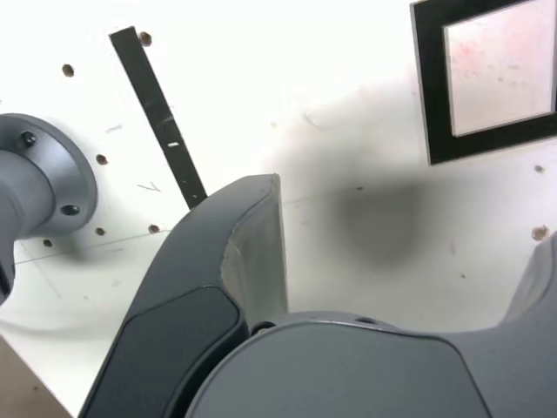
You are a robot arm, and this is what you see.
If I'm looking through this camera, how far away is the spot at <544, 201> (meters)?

0.250 m

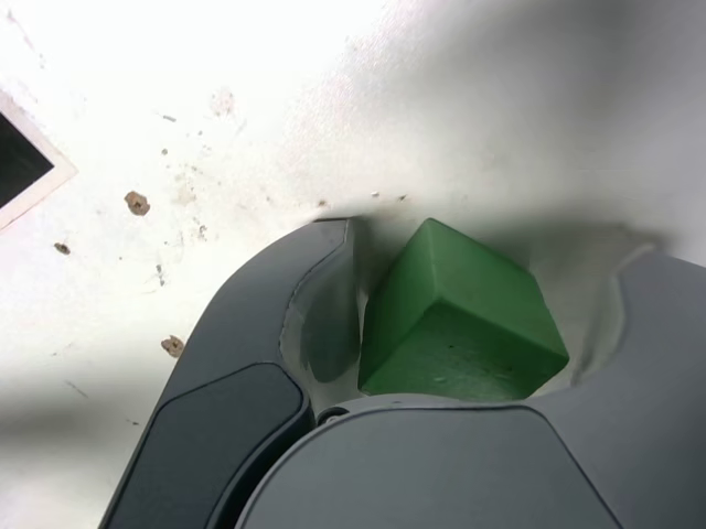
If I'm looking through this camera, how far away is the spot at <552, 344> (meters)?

0.107 m

